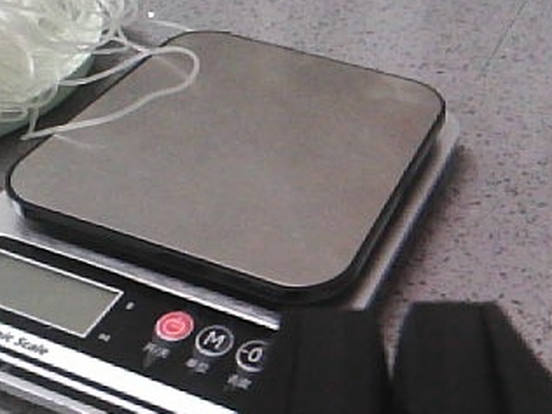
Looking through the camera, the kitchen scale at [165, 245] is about 302mm away.
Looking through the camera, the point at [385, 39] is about 490mm away.
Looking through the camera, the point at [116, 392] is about 274mm away.
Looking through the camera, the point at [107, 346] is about 286mm away.
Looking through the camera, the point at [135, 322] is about 293mm away.
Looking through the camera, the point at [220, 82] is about 380mm away.
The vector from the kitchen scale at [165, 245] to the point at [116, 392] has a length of 52mm.
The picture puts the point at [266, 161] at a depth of 336mm.
